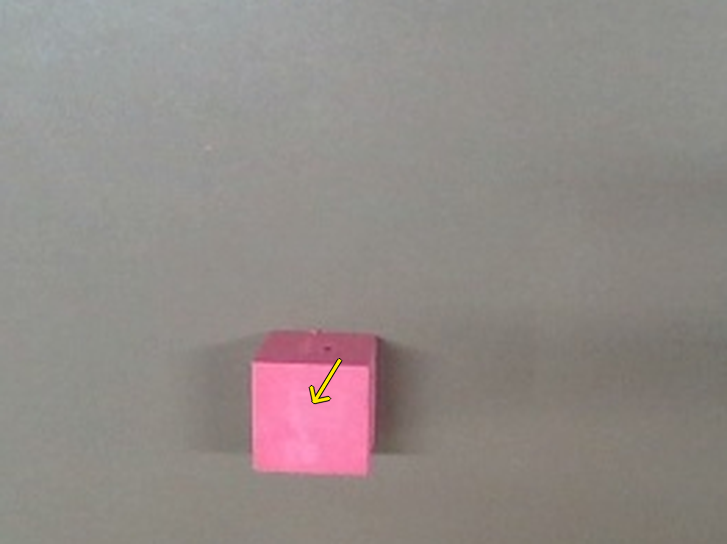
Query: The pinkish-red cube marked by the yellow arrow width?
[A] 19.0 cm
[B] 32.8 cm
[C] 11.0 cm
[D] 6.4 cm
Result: [D] 6.4 cm
